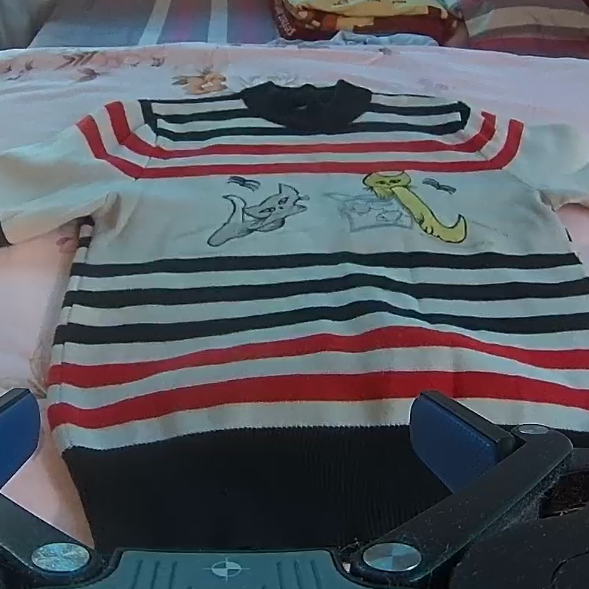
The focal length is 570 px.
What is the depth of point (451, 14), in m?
1.488
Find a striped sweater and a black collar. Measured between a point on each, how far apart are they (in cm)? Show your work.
Striped sweater: at (292, 262), depth ~ 44.7 cm
Black collar: at (308, 109), depth ~ 63.2 cm
Gap across the image ~ 18.0 cm
Depth gap = 63.2 - 44.7 = 18.5 cm
Distance = sqrt(gap across the image**2 + depth gap**2) = sqrt(18.0**2 + 18.5**2) = 25.8 cm
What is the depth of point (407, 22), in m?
1.477
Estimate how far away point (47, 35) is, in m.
1.682
